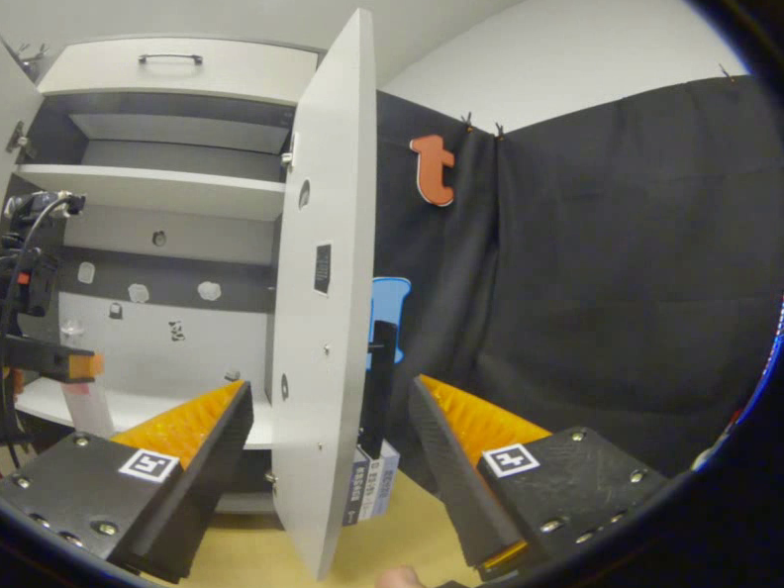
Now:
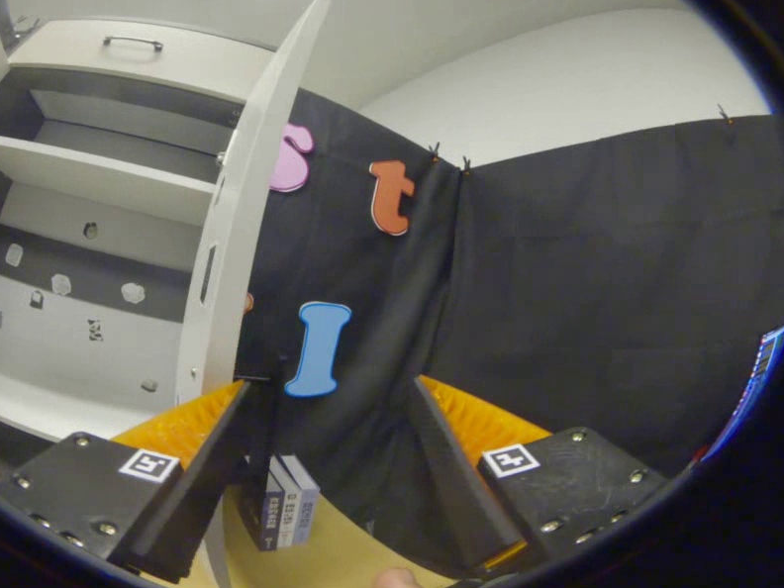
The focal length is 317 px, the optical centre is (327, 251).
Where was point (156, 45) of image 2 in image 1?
[196, 58]
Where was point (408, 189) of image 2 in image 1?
[448, 161]
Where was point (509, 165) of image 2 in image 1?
[539, 129]
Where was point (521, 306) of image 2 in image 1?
[568, 265]
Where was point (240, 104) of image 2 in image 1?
[291, 106]
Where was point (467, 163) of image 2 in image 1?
[500, 129]
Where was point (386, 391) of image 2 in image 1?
[449, 359]
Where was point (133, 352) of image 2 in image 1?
[216, 346]
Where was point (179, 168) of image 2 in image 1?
[239, 171]
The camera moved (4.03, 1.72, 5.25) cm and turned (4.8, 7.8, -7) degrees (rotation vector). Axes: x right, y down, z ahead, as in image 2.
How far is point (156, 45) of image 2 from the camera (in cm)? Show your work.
In image 1: (196, 58)
Lens distortion: too large to triangulate
Estimated depth ≈ 35.8 cm
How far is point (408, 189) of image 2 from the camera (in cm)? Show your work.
In image 1: (448, 161)
Lens distortion: too large to triangulate
Estimated depth ≈ 104.4 cm
